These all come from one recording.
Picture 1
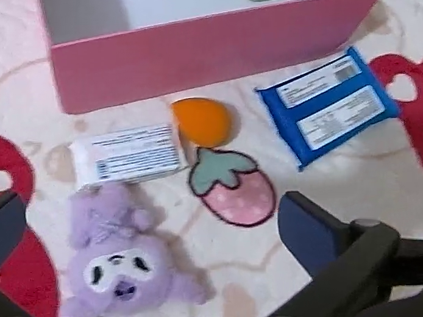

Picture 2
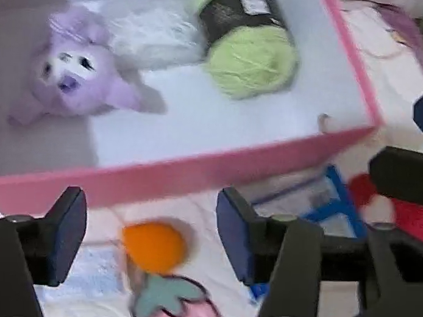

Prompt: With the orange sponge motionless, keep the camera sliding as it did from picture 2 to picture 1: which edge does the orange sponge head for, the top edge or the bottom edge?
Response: the top edge

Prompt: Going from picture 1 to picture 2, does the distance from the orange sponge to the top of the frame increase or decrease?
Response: increase

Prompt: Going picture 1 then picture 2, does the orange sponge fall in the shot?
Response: yes

